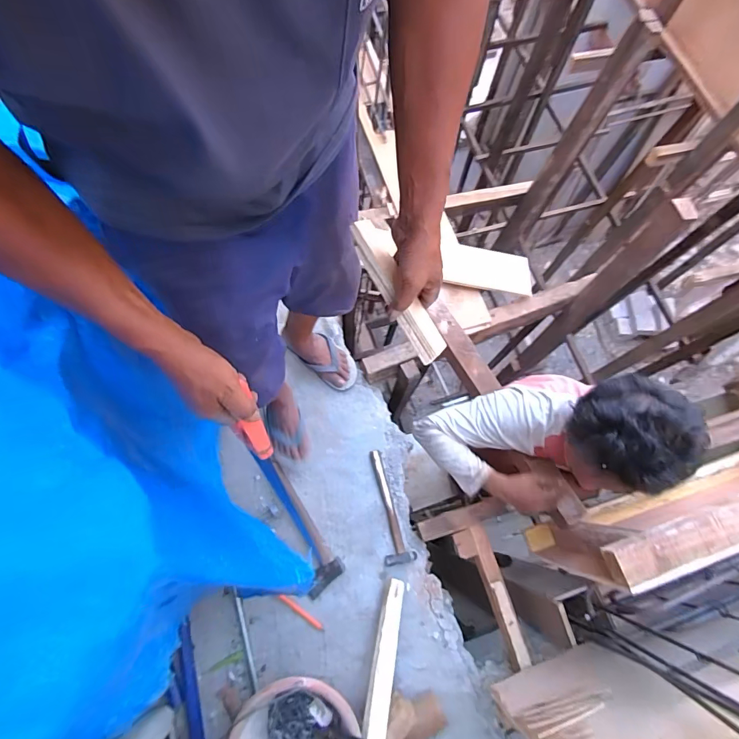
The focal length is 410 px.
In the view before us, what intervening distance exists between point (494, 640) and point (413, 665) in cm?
41.6

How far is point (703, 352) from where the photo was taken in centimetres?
229.5

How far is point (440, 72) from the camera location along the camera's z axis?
1.265 ft

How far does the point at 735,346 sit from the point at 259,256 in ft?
8.847

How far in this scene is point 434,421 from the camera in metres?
0.997

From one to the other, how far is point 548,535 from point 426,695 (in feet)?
1.489

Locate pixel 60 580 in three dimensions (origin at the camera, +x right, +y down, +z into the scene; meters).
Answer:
(-0.338, 0.233, 0.448)

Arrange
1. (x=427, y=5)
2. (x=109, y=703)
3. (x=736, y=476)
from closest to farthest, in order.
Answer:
(x=427, y=5) < (x=109, y=703) < (x=736, y=476)

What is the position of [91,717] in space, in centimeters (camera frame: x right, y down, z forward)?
(-33.4, 42.0, 48.8)

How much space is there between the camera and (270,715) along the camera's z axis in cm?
88.9

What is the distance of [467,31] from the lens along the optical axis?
37.0 centimetres

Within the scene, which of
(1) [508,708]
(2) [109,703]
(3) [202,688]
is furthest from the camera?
(3) [202,688]

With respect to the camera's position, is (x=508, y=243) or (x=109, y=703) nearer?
(x=109, y=703)

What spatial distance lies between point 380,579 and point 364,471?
26.4 centimetres

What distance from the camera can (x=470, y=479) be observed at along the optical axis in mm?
927

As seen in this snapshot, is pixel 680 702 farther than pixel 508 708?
No

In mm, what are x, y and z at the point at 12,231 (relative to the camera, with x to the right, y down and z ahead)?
(-273, -105, 317)

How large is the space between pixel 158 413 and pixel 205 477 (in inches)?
8.50

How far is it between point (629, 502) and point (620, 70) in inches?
40.56

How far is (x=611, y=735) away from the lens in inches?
24.59

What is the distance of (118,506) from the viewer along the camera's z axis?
484mm

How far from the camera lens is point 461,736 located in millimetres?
895

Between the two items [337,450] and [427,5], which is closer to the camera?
[427,5]
